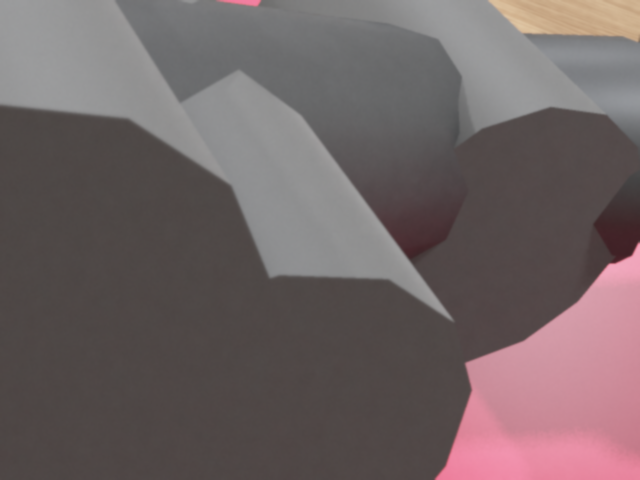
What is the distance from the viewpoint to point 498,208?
1.298 ft

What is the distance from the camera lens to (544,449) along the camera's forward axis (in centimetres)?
50.2

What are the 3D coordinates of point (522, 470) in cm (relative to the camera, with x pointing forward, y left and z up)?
(49.5, -7.8, -8.8)

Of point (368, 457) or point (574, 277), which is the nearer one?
point (368, 457)

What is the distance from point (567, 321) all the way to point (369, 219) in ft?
1.012

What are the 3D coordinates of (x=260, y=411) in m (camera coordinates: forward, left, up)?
(0.239, 0.011, -0.032)

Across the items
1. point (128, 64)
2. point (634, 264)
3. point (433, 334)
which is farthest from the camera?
point (634, 264)

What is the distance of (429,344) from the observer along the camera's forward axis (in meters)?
0.248

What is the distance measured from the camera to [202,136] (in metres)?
0.248

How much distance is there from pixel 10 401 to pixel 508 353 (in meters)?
0.355

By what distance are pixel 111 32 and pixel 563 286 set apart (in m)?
0.252

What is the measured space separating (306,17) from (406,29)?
0.067 m

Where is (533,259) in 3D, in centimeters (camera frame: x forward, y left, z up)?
(41.9, -6.9, -0.6)

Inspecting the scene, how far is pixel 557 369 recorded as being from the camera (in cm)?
53.2

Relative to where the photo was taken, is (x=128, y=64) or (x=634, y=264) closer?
(x=128, y=64)

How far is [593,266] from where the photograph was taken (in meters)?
0.436

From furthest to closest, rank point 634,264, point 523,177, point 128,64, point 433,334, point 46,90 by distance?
point 634,264 > point 523,177 > point 433,334 > point 128,64 > point 46,90

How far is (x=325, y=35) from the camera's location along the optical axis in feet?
1.094

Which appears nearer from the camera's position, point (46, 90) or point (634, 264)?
point (46, 90)

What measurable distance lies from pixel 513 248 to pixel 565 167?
0.105ft

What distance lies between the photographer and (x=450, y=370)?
0.256 metres

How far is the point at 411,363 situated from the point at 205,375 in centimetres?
4.4

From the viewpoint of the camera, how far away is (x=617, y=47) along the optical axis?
0.430 meters
